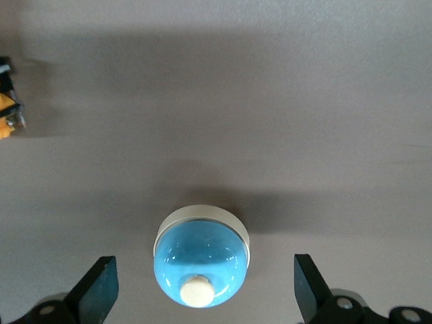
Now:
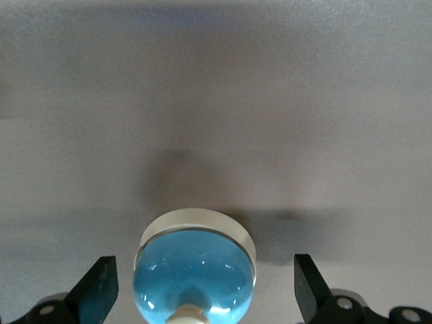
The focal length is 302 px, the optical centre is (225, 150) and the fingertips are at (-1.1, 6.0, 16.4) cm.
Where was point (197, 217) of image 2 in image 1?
[203, 211]
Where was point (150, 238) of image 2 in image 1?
[167, 227]
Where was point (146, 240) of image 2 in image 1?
[163, 230]
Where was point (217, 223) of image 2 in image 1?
[219, 216]
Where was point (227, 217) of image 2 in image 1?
[227, 212]
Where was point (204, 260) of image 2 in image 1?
[209, 243]
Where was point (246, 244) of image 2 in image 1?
[241, 231]
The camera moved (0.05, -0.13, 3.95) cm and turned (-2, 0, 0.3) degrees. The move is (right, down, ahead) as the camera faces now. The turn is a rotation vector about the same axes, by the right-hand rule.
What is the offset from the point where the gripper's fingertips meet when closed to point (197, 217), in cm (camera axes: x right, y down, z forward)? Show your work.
Match in image 1: (203, 211)
Lens distortion: small
Without the rotation = (203, 211) rotated by (2, 0, -0.3) degrees = (203, 200)
Parallax in y = 200 − 217 = -17 px
Pixels from centre = 200 − 150 = 50 px
Depth = (focal length × move down − pixels from centre × move ahead) ÷ parallax = (302 × (-0.13) − 50 × 3.95) ÷ (-17) = (-39.26 − 197.5) ÷ (-17) = -236.76 ÷ (-17) = 13.9 cm
Right of the camera = (x − centre x) × depth ÷ focal length = (197 − 225) × 13.9 ÷ 302 = -1.3 cm
Down from the camera = (y − centre y) × depth ÷ focal length = (217 − 150) × 13.9 ÷ 302 = 3.1 cm
From the fingertips = (right, down, depth) − fingertips = (-1.3, 3.1, 13.9) − (-1.1, 6.0, 16.4) = (-0.2, -2.9, -2.5) cm
If I closed now, would that point be between the fingertips? no
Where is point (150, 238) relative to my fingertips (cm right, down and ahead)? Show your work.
Match in image 1: (167, 227)
Lens distortion: small
Without the rotation = (167, 227) rotated by (2, 0, -0.3) degrees = (168, 216)
Parallax in y = 216 − 238 = -22 px
Pixels from centre = 216 − 150 = 66 px
Depth = (focal length × move down − pixels from centre × move ahead) ÷ parallax = (302 × (-0.13) − 66 × 3.95) ÷ (-22) = (-39.26 − 260.7) ÷ (-22) = -299.96 ÷ (-22) = 13.6 cm
Right of the camera = (x − centre x) × depth ÷ focal length = (150 − 225) × 13.6 ÷ 302 = -3.4 cm
Down from the camera = (y − centre y) × depth ÷ focal length = (238 − 150) × 13.6 ÷ 302 = 4.0 cm
From the fingertips = (right, down, depth) − fingertips = (-3.4, 4.0, 13.6) − (-1.1, 6.0, 16.4) = (-2.3, -2.0, -2.8) cm
If I closed now, would that point be between the fingertips? no
